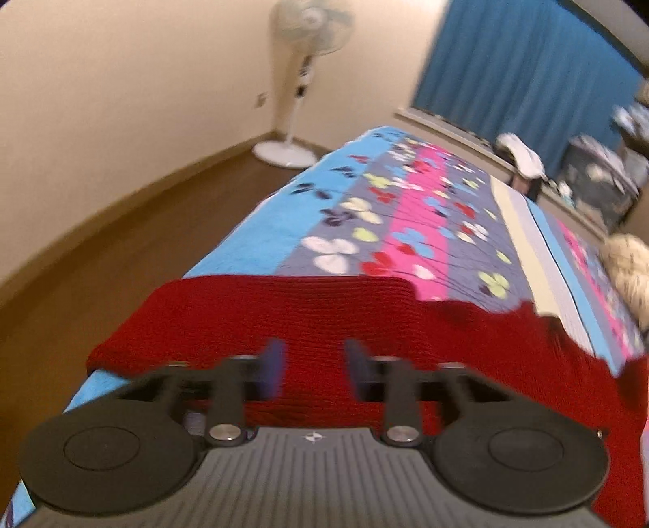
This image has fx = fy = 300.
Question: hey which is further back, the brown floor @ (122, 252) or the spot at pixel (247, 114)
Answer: the spot at pixel (247, 114)

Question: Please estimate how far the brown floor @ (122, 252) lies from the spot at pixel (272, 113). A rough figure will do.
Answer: 1.4 m

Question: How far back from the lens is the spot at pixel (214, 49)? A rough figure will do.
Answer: 1.0 m

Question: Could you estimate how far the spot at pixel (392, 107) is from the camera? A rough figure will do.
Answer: 1.6 m

